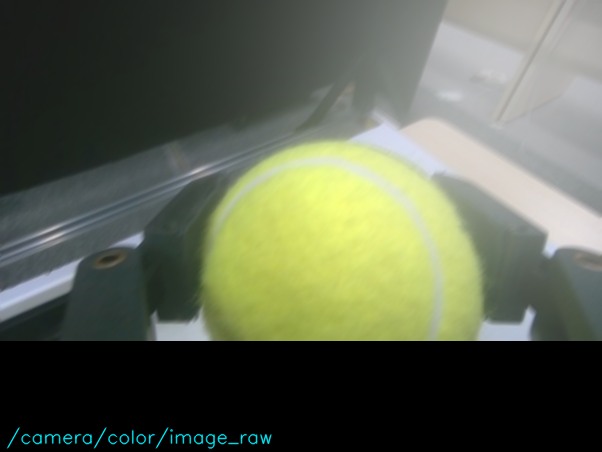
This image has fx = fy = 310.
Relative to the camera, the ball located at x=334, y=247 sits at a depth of 0.050 m.
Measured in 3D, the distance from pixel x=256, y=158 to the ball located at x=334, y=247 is 1.264 m.
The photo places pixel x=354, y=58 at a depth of 1.315 m.
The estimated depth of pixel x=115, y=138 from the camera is 1.038 m.
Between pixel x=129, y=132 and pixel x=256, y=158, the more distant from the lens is pixel x=256, y=158.
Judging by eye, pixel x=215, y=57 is 1.018 m from the camera.
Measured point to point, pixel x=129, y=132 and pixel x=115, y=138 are 0.048 m apart.
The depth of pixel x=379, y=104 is 1.488 m.
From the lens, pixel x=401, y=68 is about 1.241 m away.
